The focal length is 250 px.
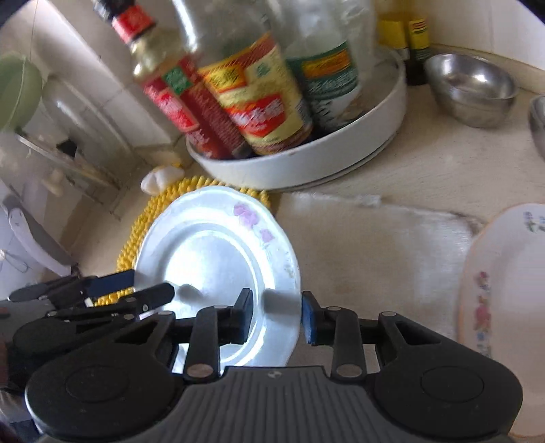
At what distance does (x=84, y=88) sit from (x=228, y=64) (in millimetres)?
289

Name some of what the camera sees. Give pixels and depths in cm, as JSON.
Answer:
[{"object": "white towel", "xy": [374, 252], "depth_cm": 18.8}]

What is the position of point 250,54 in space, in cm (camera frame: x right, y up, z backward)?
(-1.5, 12.6, -14.3)

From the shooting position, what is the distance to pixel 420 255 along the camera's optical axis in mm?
168

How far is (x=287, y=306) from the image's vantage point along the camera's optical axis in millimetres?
135

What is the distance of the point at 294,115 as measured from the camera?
196 mm

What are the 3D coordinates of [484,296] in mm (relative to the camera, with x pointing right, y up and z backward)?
(137, -38, -119)

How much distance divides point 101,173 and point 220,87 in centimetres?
30.6

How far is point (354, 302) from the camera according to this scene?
175 mm

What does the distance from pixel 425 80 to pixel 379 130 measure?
6.75 inches

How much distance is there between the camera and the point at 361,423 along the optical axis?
3.9 cm

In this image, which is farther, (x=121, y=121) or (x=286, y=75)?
(x=121, y=121)

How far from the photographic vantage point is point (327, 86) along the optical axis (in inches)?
7.30

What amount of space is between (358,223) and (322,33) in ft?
0.533

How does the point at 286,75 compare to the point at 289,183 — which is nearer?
the point at 286,75

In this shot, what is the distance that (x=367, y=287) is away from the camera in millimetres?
177

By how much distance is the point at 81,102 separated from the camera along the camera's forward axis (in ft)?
0.845

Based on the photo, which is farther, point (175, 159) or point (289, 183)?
point (175, 159)
